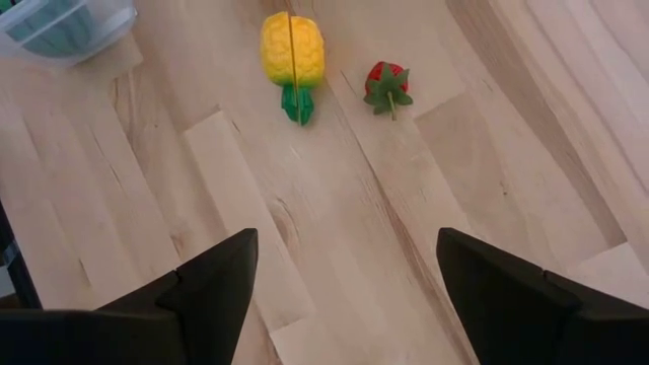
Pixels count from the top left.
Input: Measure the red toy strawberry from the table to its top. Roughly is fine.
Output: 3 centimeters
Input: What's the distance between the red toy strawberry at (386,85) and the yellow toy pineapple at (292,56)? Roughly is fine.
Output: 7 centimeters
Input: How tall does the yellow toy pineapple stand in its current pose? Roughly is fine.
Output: 5 centimeters
